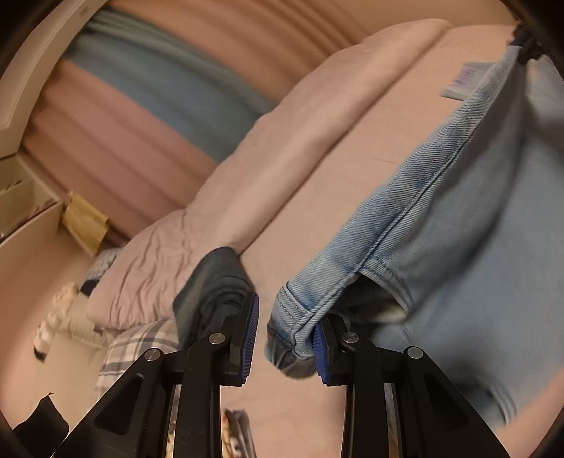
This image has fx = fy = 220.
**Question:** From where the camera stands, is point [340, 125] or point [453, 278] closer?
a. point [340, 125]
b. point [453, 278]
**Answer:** b

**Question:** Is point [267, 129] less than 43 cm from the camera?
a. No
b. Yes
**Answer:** a

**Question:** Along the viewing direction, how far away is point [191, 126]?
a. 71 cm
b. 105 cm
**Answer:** b

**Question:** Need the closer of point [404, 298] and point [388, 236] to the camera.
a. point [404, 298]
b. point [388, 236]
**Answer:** b

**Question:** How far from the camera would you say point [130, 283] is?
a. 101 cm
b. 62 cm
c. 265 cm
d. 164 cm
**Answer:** b

